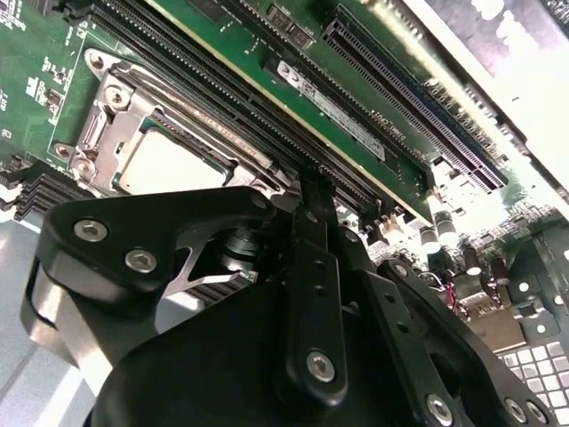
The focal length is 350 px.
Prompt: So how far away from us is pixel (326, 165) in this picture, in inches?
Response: 5.8 inches

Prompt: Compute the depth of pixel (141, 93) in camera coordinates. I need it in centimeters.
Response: 13.5 centimeters

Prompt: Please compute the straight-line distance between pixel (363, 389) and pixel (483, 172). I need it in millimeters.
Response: 98 millimeters

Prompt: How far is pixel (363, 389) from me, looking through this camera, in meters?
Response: 0.069 meters

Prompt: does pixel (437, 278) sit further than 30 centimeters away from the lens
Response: no

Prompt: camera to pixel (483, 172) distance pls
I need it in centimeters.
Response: 13.0 centimeters

